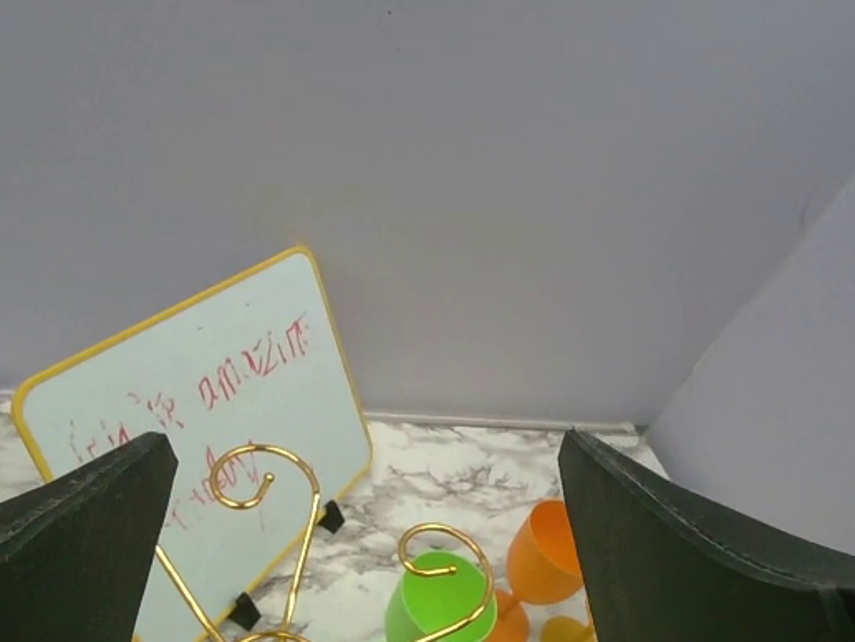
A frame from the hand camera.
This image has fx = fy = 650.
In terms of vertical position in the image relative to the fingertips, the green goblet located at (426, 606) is further down.
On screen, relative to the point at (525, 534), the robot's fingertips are higher.
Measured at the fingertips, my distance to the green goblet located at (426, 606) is 44.0 cm.
